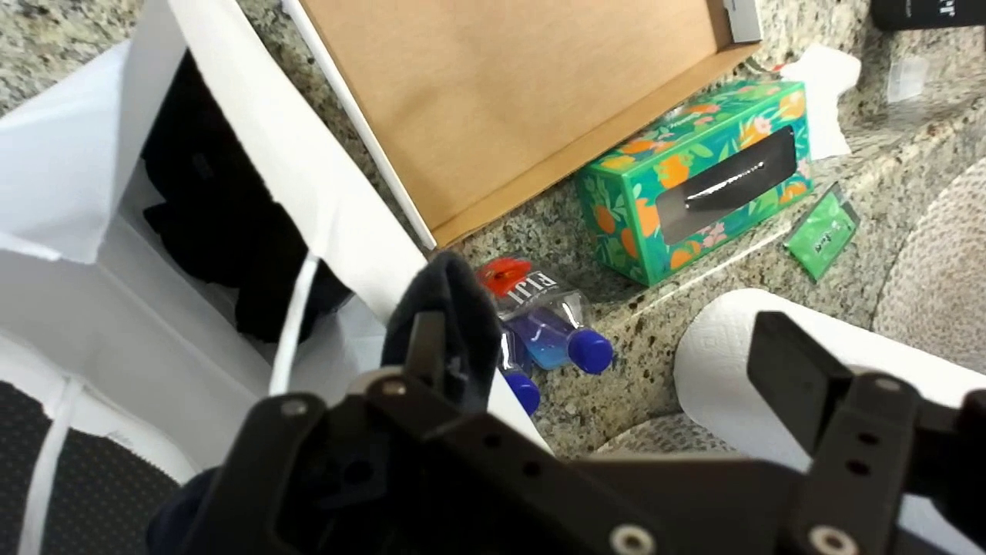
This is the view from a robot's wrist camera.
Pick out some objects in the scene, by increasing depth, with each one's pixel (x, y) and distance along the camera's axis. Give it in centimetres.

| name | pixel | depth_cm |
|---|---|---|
| plastic water bottle | [515, 363] | 43.9 |
| plastic water bottle | [548, 315] | 46.4 |
| cardboard box | [468, 112] | 50.8 |
| paper towel roll | [713, 386] | 51.7 |
| green floral box | [700, 176] | 52.9 |
| green packet | [822, 234] | 58.1 |
| white crumpled tissue | [826, 73] | 66.4 |

